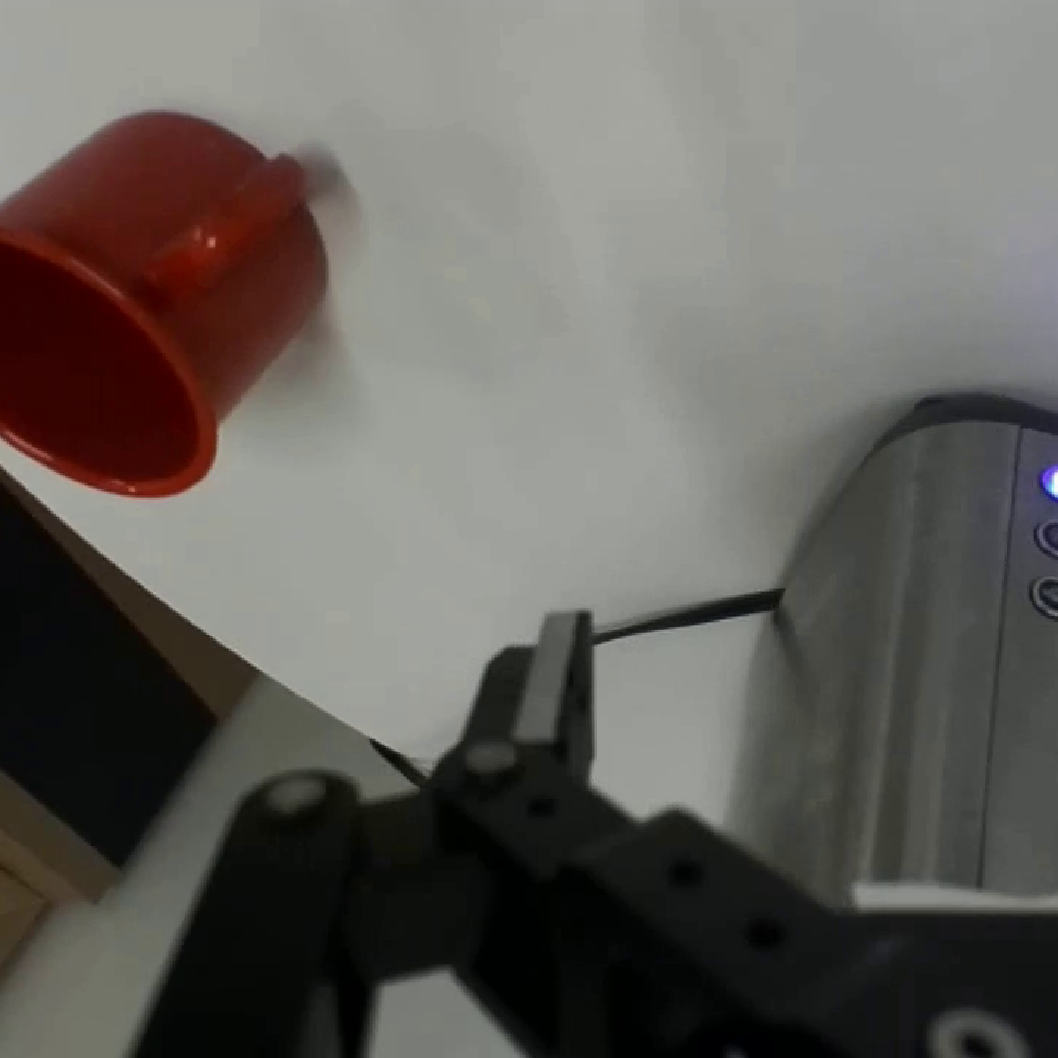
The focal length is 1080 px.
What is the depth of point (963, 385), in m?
0.311
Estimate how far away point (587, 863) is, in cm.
9.3
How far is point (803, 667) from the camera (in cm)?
30.6
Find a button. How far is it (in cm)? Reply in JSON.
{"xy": [1054, 600], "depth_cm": 25.7}
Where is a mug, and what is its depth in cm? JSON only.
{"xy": [166, 232], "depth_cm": 28.1}
